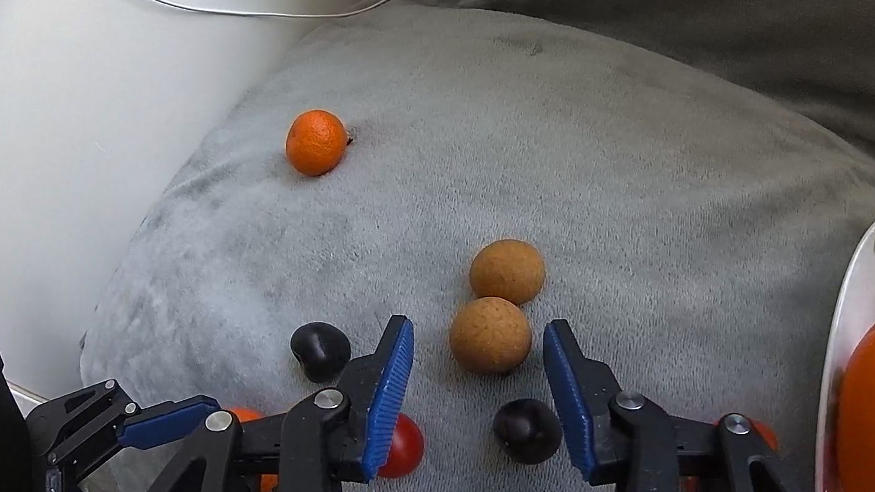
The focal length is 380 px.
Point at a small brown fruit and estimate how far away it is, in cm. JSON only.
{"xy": [490, 338], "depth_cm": 11.2}
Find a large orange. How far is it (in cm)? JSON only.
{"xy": [317, 139], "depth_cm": 18.4}
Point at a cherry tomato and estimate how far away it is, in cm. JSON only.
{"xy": [405, 454], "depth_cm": 10.4}
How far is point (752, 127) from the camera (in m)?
0.152
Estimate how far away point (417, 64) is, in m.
0.230
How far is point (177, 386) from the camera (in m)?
0.146
